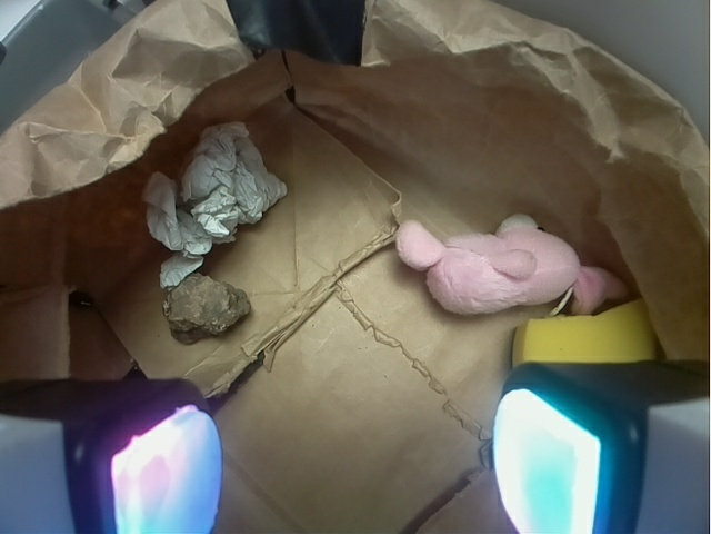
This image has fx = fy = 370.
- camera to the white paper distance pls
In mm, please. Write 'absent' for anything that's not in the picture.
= 155
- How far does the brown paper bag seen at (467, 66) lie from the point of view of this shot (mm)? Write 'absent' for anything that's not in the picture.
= 107
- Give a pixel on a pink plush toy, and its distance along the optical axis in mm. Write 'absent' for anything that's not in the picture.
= (500, 267), 147 mm
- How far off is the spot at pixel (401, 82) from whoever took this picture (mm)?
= 155
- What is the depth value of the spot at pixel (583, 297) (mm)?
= 155
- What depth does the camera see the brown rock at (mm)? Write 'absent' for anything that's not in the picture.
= 152
